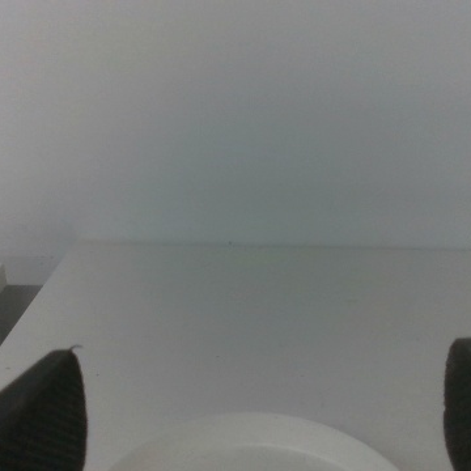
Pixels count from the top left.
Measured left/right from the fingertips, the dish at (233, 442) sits 1.1 centimeters to the left.
